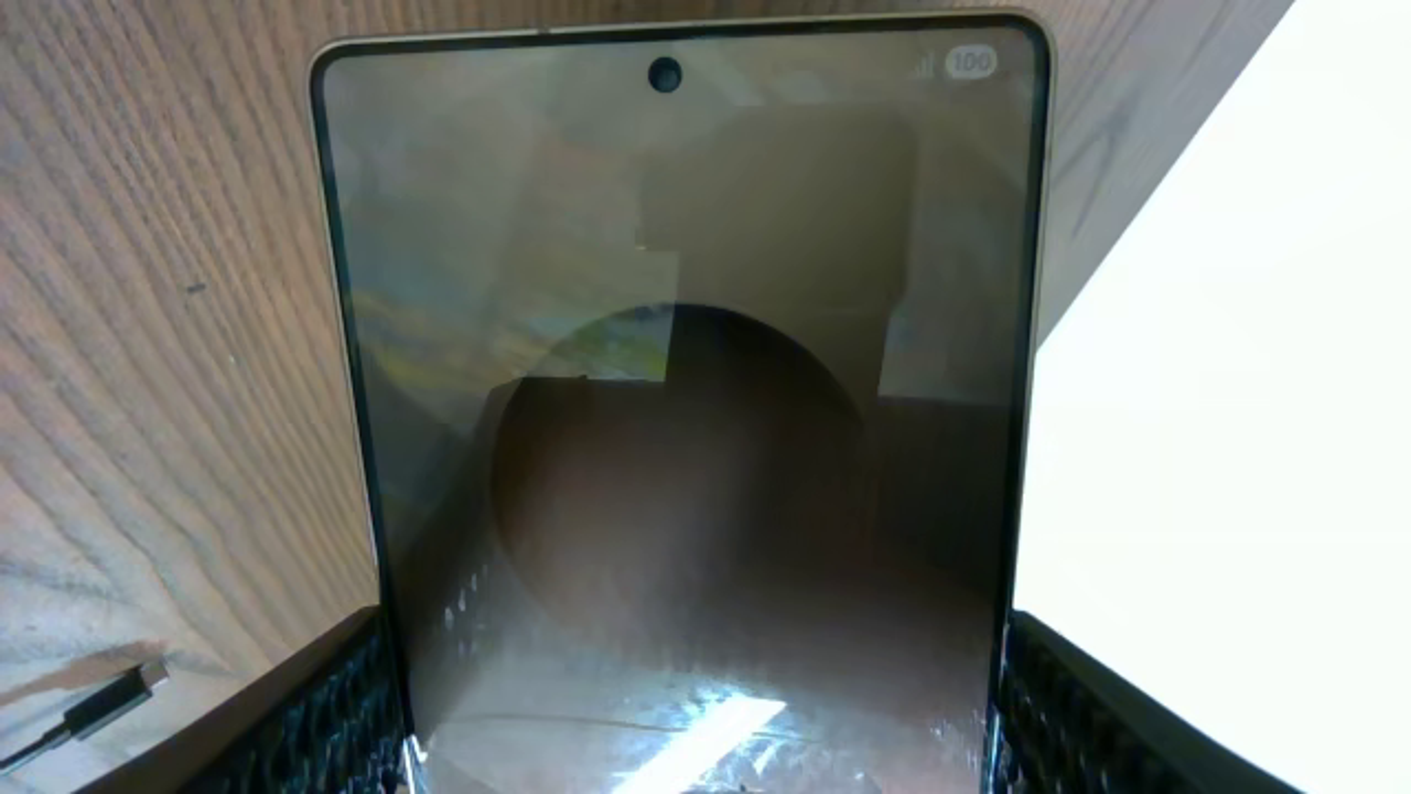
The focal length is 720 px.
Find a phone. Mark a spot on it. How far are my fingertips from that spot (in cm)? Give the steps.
Where the fingertips would meet: at (703, 651), depth ≈ 9.5 cm
Phone: at (684, 223), depth ≈ 7.8 cm
Ahead = object depth − fingertip depth = 7.8 − 9.5 = -1.7 cm
Right of the fingertips ≈ -0.2 cm
Down from the fingertips ≈ -5.3 cm
Total distance = √(ahead² + right² + down²) = √((-1.7)² + (-0.2)² + (-5.3)²) = 5.6 cm
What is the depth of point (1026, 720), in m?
0.081
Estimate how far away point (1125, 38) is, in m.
0.289
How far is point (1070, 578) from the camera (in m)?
0.617
